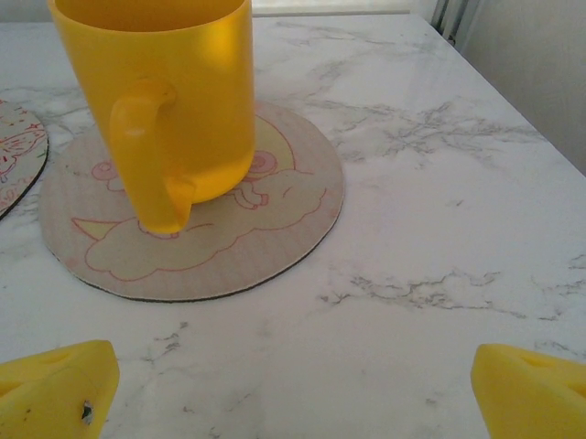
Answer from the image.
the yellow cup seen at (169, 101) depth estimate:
138 millimetres.
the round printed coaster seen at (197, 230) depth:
195 millimetres.
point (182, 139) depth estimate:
158 millimetres.
